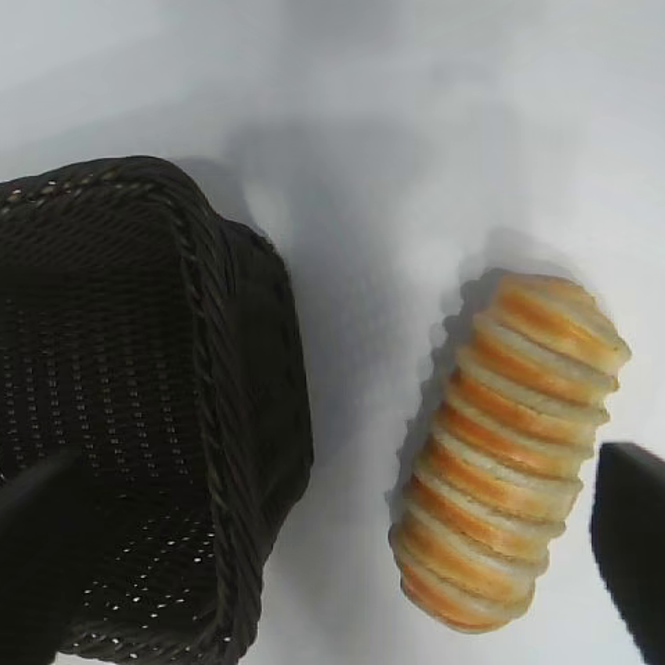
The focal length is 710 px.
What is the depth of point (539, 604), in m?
0.293
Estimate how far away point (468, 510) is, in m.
0.264
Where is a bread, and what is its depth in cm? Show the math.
Position in the image: (506, 449)
Edge pixels: (438, 621), (572, 281)
Apparent span = sqrt((572 - 438)^2 + (621 - 281)^2) = 365 px
Physical span: about 14.0 cm
Depth = focal length * physical span / apparent span = 710 * 14.0 / 365 = 27.2 cm
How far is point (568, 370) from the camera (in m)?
0.251
